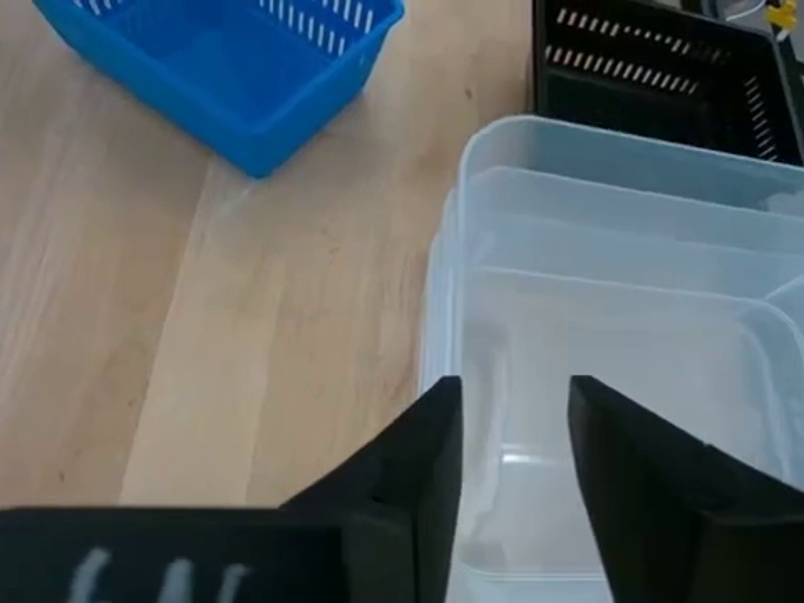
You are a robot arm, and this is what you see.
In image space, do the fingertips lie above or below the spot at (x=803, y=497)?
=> above
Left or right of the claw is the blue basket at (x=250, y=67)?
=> left
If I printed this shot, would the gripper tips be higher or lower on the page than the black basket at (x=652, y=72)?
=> lower
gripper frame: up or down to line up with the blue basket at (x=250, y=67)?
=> up
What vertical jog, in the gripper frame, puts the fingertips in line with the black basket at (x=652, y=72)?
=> up by 73 millimeters
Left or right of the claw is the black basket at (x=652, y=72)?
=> right
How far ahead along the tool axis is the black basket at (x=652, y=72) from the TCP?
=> 282 millimeters
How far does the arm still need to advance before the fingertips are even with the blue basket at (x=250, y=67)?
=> 228 millimeters
